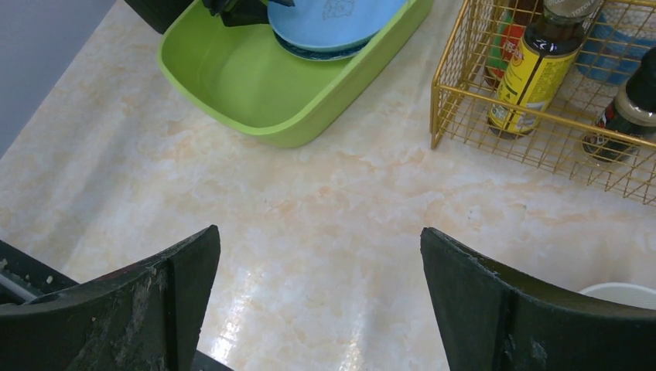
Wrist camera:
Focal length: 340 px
fingertip approach offset of the tray seen at column 276, row 96 - 0.31 m.
TCP lateral offset to the tray seen at column 276, row 96 - Left: 0.07 m.
the blue plate seen at column 322, row 26 offset from fingertips along pointing direction - 0.40 m.
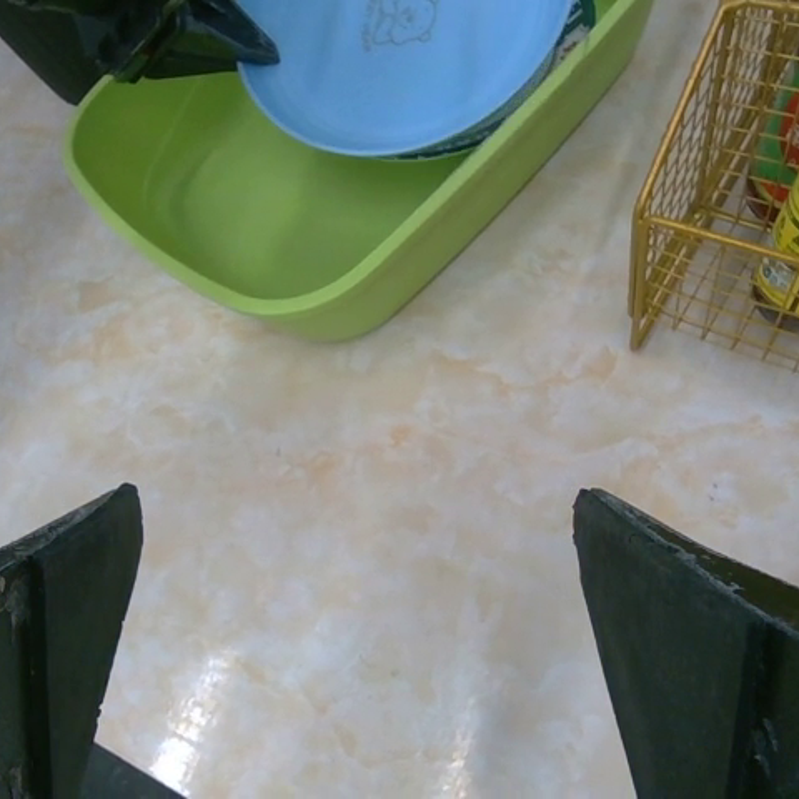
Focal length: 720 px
fingertip approach offset of the blue plate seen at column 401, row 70 - 0.34 m.
TCP lateral offset to the tray seen at column 308, row 233 - Left: 0.04 m.
the tray seen at column 308, row 233 offset from fingertips along pointing direction - 0.31 m.
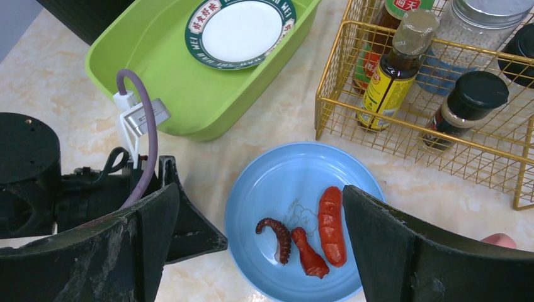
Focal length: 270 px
fingertip approach offset of the blue plate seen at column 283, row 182 - 0.13 m.
TCP lateral offset to the small black-capped jar seen at column 479, row 94 - Right: 0.19 m.
the small black-capped jar seen at column 479, row 94 offset from fingertips along pointing direction - 0.11 m.
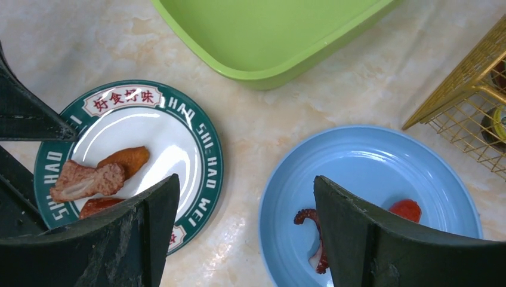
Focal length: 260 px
fingertip approach offset of the blue plate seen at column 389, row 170 - 0.07 m.
TCP lateral offset to the blue plate - Right: 0.15 m.
